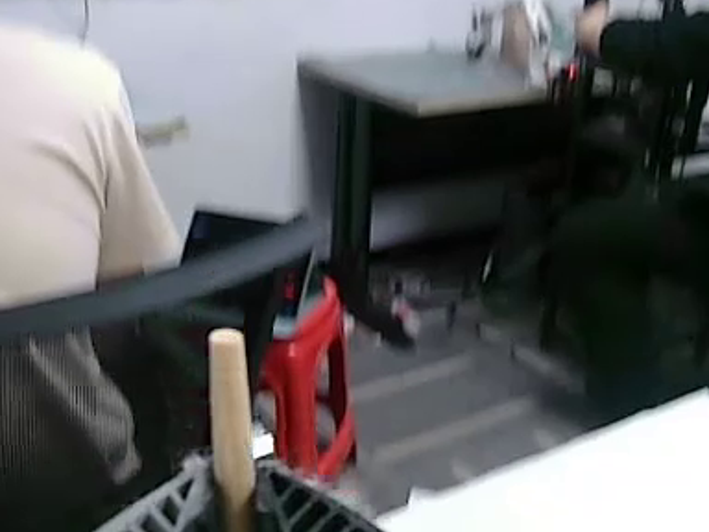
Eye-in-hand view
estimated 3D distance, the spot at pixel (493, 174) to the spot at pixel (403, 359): 2 feet
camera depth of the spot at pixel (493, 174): 7 feet
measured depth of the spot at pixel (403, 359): 6 feet
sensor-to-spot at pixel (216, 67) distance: 6 feet
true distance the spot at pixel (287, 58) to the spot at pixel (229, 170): 1 foot
